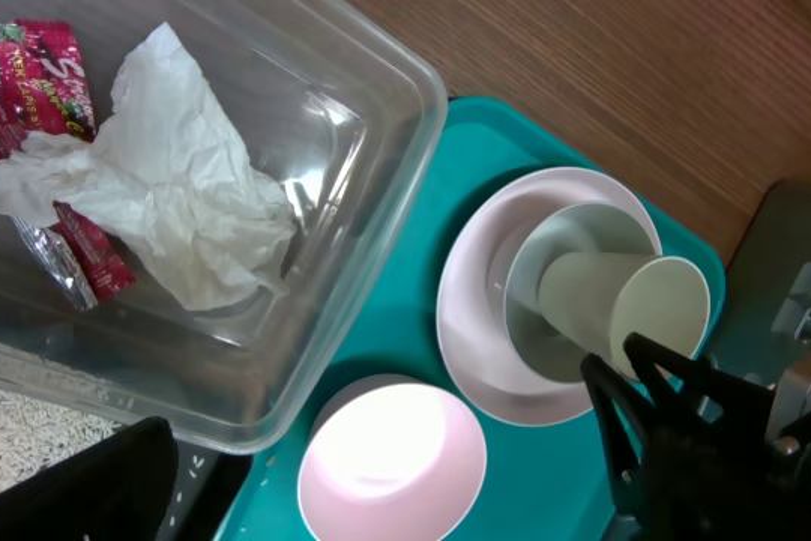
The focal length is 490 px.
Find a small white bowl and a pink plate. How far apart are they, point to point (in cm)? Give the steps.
Small white bowl: pixel (395, 457), depth ~ 33.9 cm
Pink plate: pixel (521, 398), depth ~ 36.4 cm
Difference across the image ~ 9.9 cm
Depth difference = 36.4 - 33.9 = 2.5 cm
Total distance = sqrt(difference across the image**2 + depth difference**2) = sqrt(9.9**2 + 2.5**2) = 10.2 cm
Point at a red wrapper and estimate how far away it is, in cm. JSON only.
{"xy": [8, 65], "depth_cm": 22.0}
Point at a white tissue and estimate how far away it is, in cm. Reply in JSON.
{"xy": [164, 182], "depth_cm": 24.0}
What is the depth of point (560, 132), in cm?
34.6
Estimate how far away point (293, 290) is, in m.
0.30
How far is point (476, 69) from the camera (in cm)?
31.8
